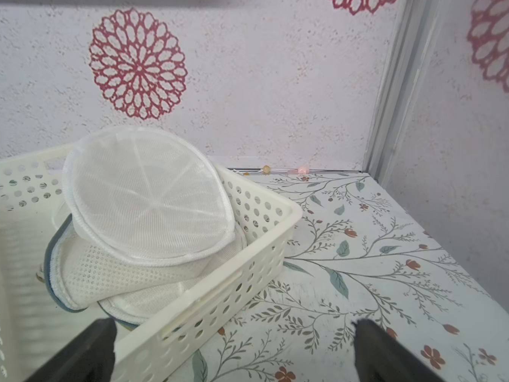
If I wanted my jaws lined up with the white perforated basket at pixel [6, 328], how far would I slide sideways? Left 19.7cm.
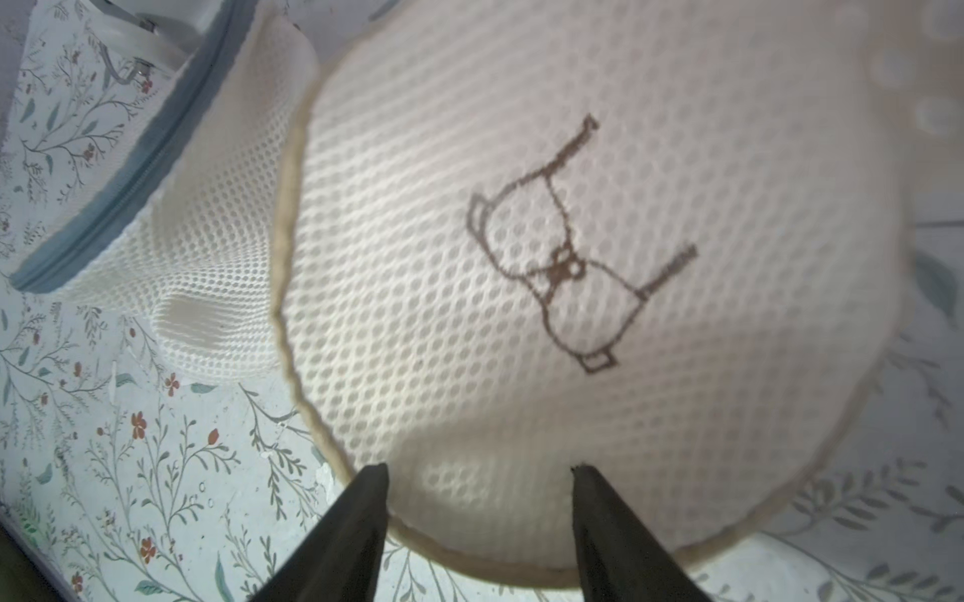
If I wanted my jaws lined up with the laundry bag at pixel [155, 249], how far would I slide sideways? Left 12.7cm.
